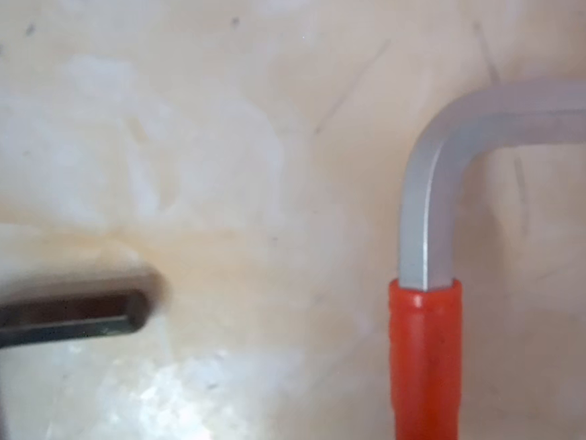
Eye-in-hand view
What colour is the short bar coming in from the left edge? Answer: Black or very dark
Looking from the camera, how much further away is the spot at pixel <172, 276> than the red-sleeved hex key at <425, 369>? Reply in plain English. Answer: 2.9 centimeters.
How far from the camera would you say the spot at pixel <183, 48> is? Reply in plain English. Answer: I'd say 10.2 centimeters.
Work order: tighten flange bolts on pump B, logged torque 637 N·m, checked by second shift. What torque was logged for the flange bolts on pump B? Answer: 637 N·m
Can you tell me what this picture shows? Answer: A bent metal hex key with a coloured sleeve lies on a pale, scuffed surface, with the end of a dark bar poking in from the left.
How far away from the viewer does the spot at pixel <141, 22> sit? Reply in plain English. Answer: Depth: 10.3 centimeters.
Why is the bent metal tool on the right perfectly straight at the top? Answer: It isn't straight; it curves to the right.
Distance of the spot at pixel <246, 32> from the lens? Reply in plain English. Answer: Roughly 10.0 centimeters.
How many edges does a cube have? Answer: 12
